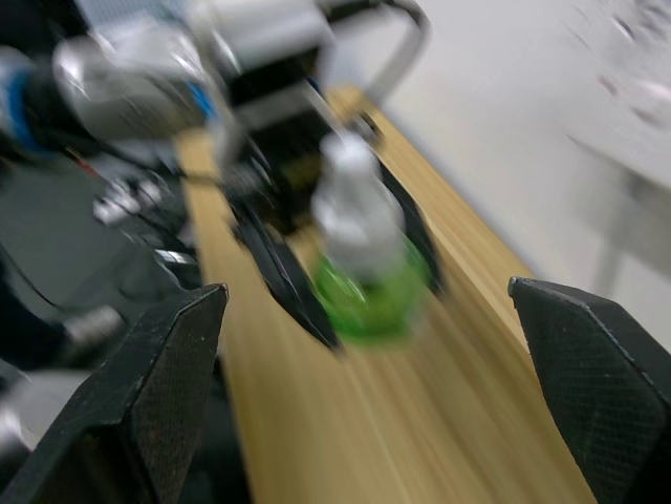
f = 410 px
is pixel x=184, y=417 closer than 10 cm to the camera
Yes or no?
yes
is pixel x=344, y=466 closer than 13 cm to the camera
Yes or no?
no
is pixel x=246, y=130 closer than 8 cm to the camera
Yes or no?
no
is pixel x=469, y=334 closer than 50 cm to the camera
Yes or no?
yes
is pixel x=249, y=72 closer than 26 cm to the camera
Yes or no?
yes
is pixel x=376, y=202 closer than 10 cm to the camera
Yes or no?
no
